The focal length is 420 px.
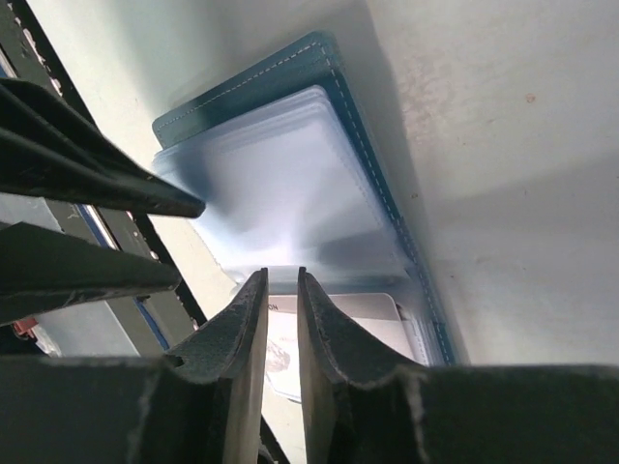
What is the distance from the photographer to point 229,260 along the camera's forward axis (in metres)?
0.183

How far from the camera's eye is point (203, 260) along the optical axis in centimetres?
22.2

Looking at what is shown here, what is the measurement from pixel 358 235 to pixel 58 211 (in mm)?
262

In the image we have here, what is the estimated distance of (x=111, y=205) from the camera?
0.427 ft

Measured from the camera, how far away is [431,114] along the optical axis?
0.371ft

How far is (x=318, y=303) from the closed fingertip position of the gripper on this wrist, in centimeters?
4.2

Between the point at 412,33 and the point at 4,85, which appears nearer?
the point at 412,33

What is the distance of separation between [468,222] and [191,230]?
14.2cm

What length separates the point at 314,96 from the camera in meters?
0.117

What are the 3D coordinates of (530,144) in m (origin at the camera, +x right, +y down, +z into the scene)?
(0.053, -0.021, 0.103)

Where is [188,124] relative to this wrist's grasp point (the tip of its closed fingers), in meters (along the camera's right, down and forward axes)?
(-0.039, -0.061, 0.018)

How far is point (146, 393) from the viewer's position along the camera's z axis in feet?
0.103

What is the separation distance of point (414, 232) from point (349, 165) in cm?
3.2

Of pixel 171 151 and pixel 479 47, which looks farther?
pixel 171 151

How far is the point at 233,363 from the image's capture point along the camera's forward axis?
0.231 ft

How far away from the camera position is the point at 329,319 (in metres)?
0.098

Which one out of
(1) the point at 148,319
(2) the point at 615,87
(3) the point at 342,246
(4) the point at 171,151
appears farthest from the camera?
(1) the point at 148,319

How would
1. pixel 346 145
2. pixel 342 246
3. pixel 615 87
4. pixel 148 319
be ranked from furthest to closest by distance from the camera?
pixel 148 319, pixel 342 246, pixel 346 145, pixel 615 87

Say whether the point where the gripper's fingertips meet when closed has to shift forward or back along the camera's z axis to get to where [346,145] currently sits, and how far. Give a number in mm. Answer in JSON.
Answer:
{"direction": "back", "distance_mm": 31}

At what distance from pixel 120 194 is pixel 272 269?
0.065 m

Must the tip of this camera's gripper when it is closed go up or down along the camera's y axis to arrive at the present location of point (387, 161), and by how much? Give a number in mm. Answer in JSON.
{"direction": "up", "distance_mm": 38}

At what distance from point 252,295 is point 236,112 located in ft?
0.223

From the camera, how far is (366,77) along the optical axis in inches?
4.70

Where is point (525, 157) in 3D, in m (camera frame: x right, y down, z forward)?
(0.053, -0.018, 0.105)

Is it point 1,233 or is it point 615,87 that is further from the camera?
point 1,233

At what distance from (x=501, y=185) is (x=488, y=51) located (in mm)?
33

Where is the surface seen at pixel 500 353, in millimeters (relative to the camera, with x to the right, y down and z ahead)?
(61, 39, 137)
